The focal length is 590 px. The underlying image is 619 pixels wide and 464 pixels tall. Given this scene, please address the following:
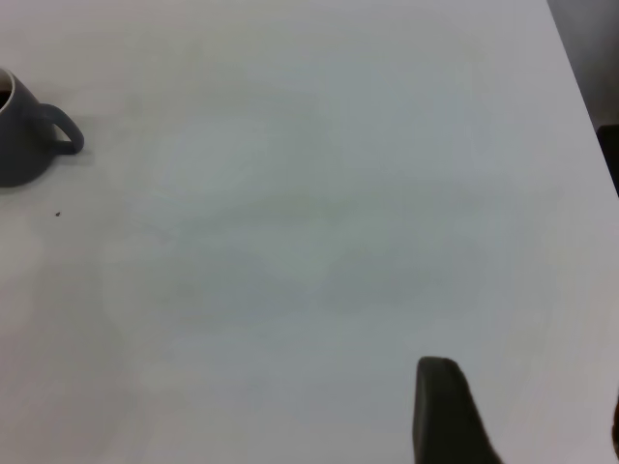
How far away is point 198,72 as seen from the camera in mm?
653

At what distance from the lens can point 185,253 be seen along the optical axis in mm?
541

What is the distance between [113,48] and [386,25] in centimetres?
31.2

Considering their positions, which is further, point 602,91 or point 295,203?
point 602,91

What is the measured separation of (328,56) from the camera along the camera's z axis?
661 mm

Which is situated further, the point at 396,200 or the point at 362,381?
the point at 396,200

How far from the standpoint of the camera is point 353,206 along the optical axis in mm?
564

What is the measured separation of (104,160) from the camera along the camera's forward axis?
595 millimetres

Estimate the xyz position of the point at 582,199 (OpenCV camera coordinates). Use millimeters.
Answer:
(264, -36, 564)

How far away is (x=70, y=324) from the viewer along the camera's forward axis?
0.510m

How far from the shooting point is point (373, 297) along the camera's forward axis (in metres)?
0.517

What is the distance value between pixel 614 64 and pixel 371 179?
78.6 cm

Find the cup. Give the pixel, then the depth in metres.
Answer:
[24,145], 0.550 metres

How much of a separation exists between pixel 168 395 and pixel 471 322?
260 millimetres

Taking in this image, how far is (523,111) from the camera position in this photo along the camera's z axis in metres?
0.618

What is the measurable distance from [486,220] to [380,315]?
0.141 m

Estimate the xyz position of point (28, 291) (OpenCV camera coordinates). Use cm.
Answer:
(-24.4, 4.8, 52.6)

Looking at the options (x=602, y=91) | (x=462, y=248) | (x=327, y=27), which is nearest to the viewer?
(x=462, y=248)
